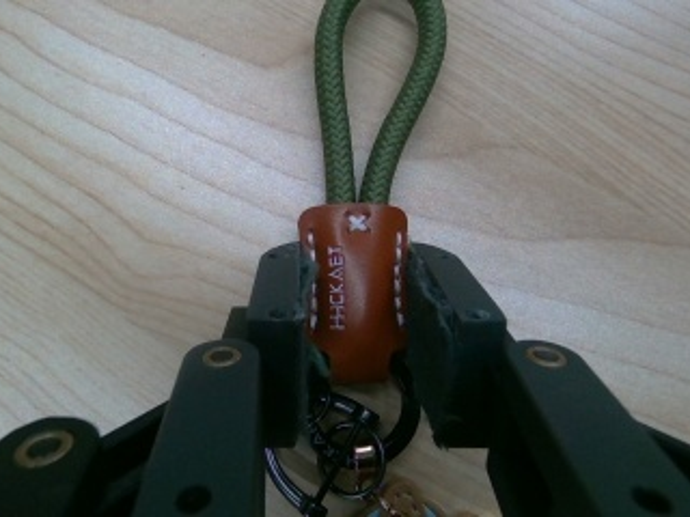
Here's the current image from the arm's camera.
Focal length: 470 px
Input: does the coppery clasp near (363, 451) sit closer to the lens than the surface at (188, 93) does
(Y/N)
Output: Y
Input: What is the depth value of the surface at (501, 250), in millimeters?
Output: ~117 mm
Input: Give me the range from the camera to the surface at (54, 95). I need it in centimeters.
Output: ~11.7 cm
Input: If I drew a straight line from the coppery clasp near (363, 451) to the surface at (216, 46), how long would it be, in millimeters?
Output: ~106 mm
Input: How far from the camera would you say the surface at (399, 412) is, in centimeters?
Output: ~10.1 cm
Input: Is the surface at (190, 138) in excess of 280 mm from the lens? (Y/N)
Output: N
